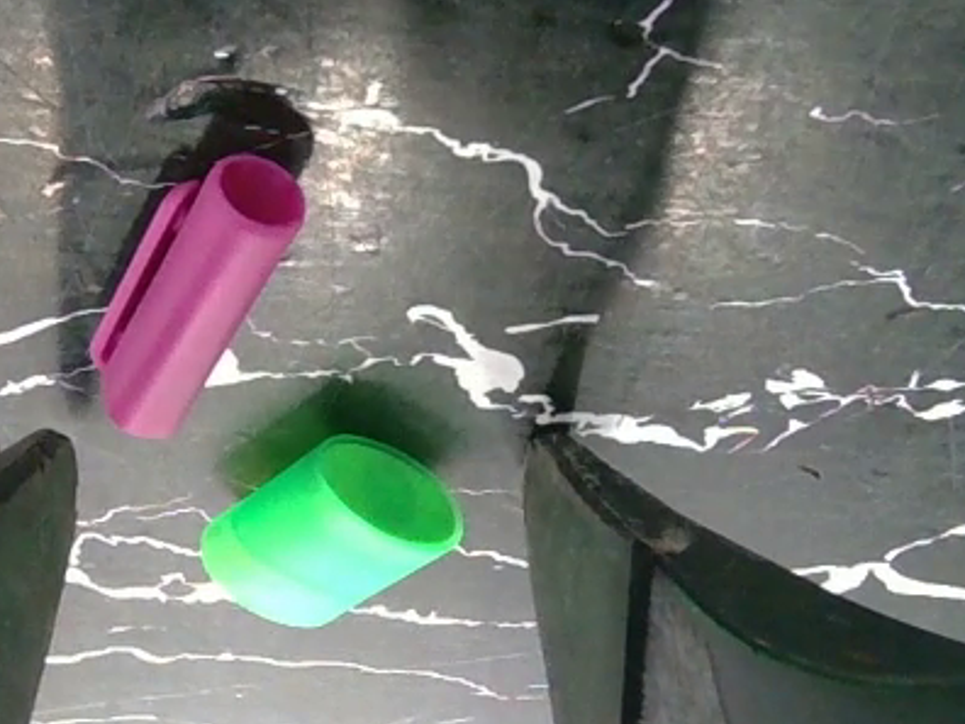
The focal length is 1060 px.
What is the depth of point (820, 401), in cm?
13.7
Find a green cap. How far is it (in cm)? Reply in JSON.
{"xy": [352, 518], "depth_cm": 14.1}
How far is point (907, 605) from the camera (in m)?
0.177
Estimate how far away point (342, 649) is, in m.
0.207
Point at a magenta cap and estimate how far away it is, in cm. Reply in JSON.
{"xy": [230, 218], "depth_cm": 10.6}
